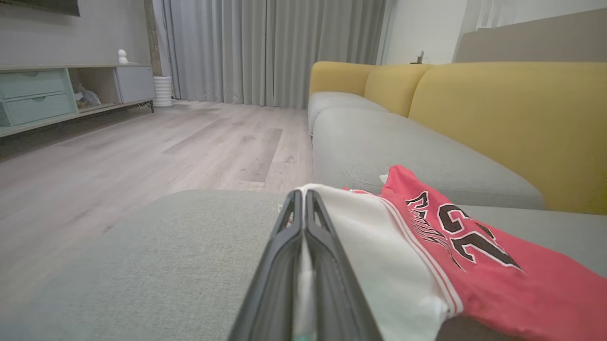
- the spot at pixel (386, 56) depth value: 2.86 m
- farther target (the spot at pixel (267, 34), the spot at pixel (180, 309)): The spot at pixel (267, 34)
- the spot at pixel (157, 268)-the spot at pixel (178, 119) closer to camera: The spot at pixel (157, 268)
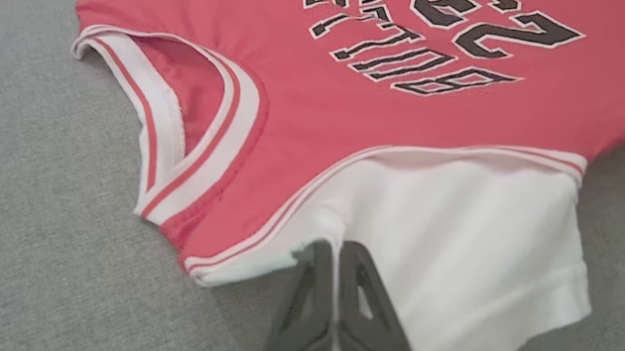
- the spot at pixel (472, 26) depth value: 0.32 m
- farther target (the spot at pixel (63, 237), the spot at pixel (470, 104)): The spot at pixel (470, 104)
- the spot at pixel (11, 181)-the spot at pixel (286, 12) closer to camera: The spot at pixel (11, 181)
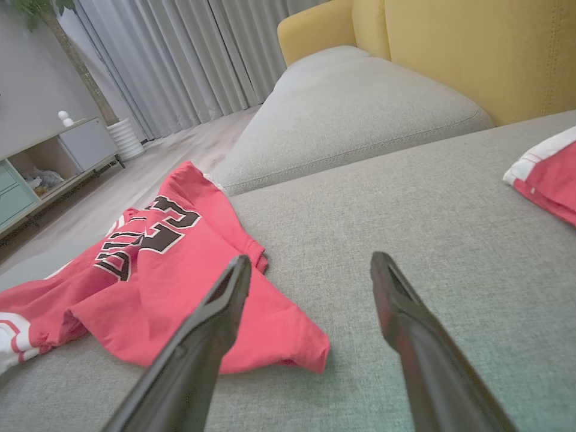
- the spot at pixel (104, 191) depth value: 2.38 m
- farther target (the spot at pixel (67, 93), the spot at pixel (261, 346)): The spot at pixel (67, 93)
- the spot at pixel (320, 114)-the spot at pixel (296, 340) closer to camera: The spot at pixel (296, 340)
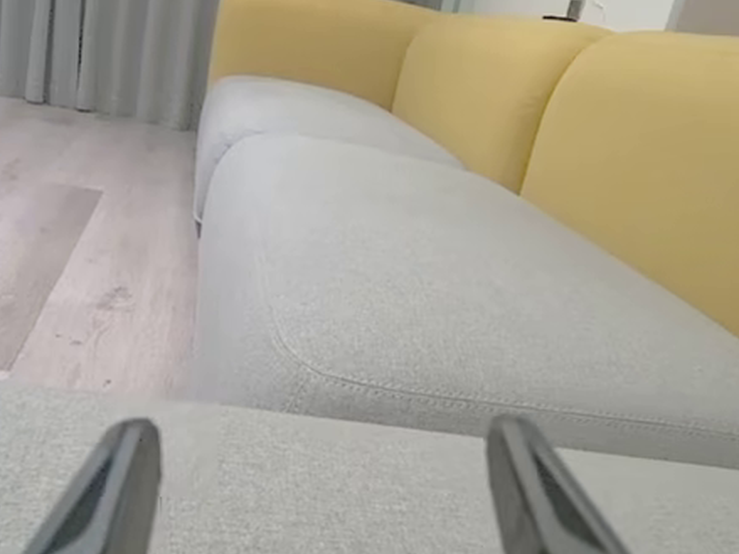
- the spot at pixel (738, 234) depth value: 1.04 m
- farther target (the spot at pixel (610, 229), the spot at pixel (460, 122)): The spot at pixel (460, 122)
- the spot at pixel (69, 106)-the spot at pixel (29, 401) closer to camera: The spot at pixel (29, 401)
